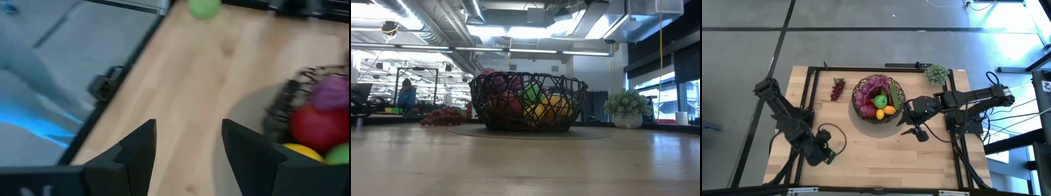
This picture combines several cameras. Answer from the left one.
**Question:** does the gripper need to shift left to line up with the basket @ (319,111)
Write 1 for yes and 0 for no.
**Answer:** 0

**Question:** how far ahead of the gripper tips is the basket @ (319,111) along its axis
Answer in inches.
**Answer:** Approximately 6.0 inches

